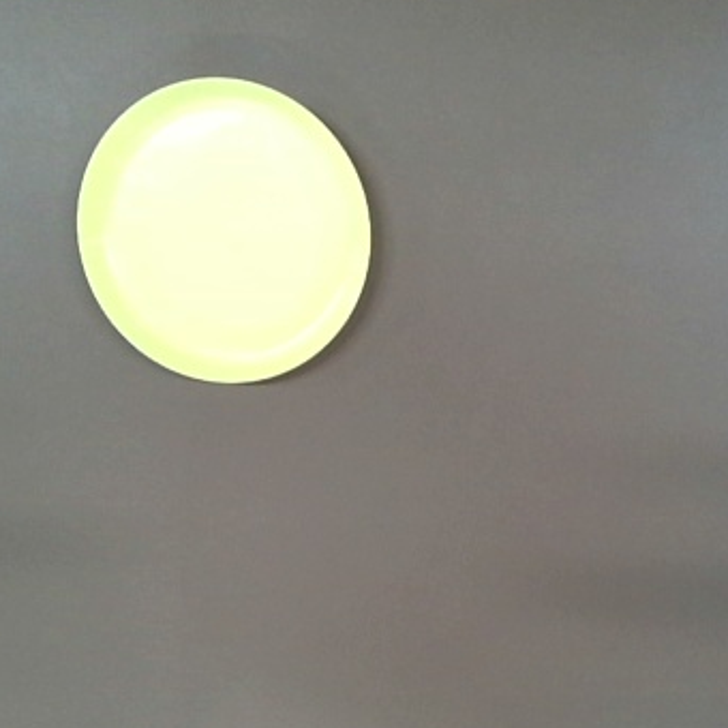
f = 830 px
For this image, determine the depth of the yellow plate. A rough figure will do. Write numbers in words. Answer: Fifty-three centimetres.
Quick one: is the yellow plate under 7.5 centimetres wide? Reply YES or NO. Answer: NO.
